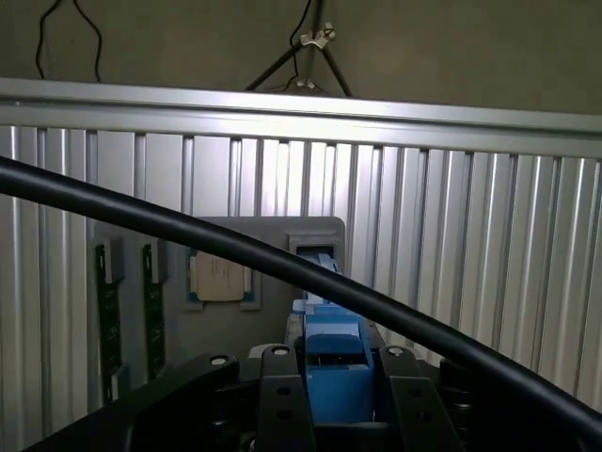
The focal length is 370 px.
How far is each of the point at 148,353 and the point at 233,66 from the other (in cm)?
104.8

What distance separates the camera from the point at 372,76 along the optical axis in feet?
3.84

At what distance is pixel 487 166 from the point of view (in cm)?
32.3

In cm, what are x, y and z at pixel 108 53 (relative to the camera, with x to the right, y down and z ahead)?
(-58.5, -53.8, 111.6)

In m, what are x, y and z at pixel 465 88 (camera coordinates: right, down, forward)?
(0.531, -0.459, 1.187)

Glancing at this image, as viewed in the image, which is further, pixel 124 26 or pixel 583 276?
pixel 124 26

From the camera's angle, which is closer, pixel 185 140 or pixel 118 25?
pixel 185 140

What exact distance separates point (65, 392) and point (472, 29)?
4.578 feet

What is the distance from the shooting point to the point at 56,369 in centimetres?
31.8

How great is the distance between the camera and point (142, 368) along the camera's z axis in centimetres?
31.3

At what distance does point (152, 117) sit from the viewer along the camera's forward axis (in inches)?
11.96

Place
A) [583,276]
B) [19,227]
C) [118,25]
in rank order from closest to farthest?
[19,227], [583,276], [118,25]

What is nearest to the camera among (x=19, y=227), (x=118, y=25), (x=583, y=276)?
(x=19, y=227)

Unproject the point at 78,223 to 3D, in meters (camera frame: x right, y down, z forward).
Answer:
(-0.186, -0.005, 0.308)

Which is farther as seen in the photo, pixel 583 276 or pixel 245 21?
pixel 245 21

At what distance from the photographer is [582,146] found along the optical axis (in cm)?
32.6

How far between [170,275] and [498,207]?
0.29 metres

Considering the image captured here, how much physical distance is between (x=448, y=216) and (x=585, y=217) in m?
0.13

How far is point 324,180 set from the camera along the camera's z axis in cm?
31.5

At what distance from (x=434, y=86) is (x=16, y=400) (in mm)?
1255

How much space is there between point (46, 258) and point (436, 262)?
1.102 ft

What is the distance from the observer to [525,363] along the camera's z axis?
13.29 inches

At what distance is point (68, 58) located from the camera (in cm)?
110.8
